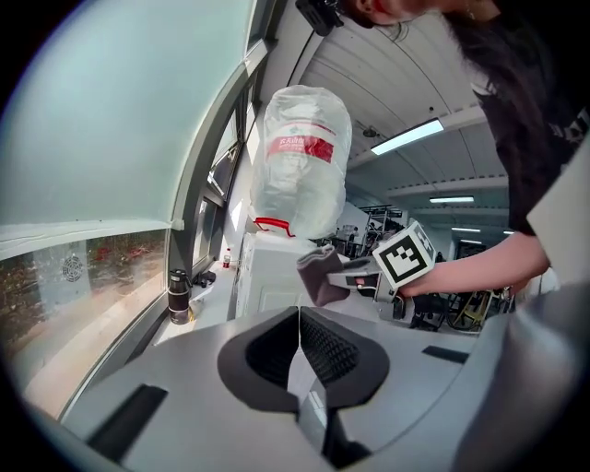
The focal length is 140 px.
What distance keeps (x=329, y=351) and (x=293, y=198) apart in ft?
0.988

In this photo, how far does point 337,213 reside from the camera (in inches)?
15.53

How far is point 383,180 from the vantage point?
3.344m

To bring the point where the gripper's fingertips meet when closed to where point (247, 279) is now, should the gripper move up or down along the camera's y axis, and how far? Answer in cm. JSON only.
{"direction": "down", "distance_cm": 3.0}

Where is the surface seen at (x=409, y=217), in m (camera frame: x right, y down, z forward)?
(4.134, -0.773, 4.291)

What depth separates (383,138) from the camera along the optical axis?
197.1cm

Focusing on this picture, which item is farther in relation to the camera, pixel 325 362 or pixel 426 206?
pixel 426 206

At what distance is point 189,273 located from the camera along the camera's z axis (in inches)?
25.75

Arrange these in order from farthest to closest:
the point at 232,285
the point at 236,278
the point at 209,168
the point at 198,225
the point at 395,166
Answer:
the point at 395,166 > the point at 198,225 > the point at 236,278 > the point at 232,285 > the point at 209,168

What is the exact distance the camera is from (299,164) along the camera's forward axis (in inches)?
12.12

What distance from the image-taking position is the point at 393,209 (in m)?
4.400

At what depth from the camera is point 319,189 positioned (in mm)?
329

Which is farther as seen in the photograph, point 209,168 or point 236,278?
point 236,278

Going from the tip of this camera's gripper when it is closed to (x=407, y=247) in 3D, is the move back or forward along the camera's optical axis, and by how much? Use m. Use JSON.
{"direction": "forward", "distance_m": 0.054}

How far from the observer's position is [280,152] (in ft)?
1.035

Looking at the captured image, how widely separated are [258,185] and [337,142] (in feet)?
0.817

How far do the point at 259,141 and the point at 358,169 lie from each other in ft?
8.742

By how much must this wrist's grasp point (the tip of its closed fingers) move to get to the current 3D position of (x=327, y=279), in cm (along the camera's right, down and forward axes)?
(5.5, 3.3, 16.7)

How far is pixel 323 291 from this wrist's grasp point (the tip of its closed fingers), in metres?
0.191

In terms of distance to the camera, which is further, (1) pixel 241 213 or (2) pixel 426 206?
(2) pixel 426 206

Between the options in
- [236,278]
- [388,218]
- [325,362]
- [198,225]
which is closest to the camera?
[325,362]

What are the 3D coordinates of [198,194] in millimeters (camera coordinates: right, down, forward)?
(-506, -222, 615)

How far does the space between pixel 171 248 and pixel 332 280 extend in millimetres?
787

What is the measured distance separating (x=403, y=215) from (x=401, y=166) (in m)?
2.587

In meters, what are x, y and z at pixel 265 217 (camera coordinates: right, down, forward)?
(-0.084, -0.055, 0.358)

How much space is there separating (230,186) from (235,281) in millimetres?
1088

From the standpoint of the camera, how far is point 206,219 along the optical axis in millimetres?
1390
